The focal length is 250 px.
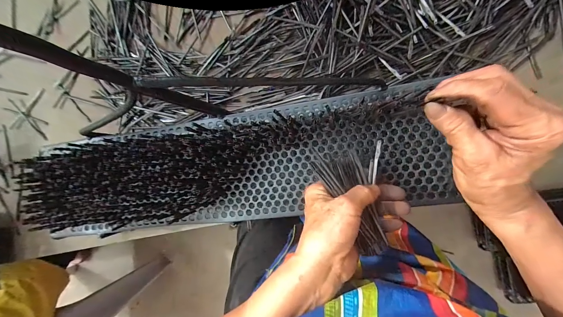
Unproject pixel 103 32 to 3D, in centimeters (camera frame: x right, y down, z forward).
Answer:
(-31.2, -22.1, 43.6)

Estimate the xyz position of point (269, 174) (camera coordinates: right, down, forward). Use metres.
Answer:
(-0.016, 0.020, 0.325)

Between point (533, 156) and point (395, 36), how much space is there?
0.24m

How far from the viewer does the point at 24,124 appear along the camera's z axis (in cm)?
47.9

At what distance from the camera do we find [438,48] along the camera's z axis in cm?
34.5

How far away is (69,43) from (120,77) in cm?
44.3

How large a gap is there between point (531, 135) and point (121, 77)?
27.7cm

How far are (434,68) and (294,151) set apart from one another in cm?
23.9

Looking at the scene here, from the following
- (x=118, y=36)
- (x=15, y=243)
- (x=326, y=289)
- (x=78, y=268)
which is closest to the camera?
(x=326, y=289)

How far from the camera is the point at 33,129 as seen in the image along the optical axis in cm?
47.6

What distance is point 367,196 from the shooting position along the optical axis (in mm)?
246

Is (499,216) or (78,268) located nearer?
(499,216)

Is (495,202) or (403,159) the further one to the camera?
(403,159)

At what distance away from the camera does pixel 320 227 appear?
0.744ft

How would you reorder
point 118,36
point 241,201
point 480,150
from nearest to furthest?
point 480,150
point 241,201
point 118,36

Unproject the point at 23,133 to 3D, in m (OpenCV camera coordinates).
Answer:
(-0.505, -0.048, 0.485)

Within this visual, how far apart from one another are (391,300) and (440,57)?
32.7 centimetres

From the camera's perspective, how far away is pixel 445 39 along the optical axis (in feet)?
1.11

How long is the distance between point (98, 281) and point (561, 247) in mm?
1473

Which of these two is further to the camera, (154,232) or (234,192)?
(154,232)

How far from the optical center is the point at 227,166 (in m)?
0.33

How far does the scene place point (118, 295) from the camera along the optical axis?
79.8 cm

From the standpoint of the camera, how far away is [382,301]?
23.7 cm
